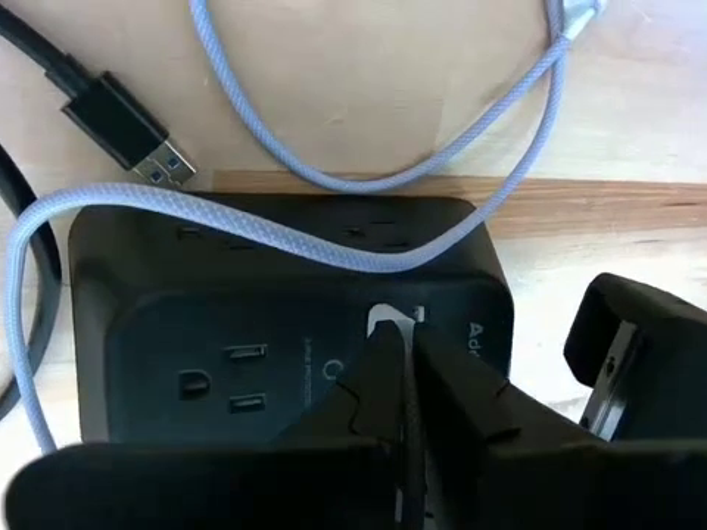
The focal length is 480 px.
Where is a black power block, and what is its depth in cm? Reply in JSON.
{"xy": [221, 323], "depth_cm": 10.8}
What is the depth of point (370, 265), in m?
0.117
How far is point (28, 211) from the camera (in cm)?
11.5
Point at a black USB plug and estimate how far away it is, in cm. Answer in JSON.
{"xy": [103, 109], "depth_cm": 11.8}
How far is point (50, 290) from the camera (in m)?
0.141
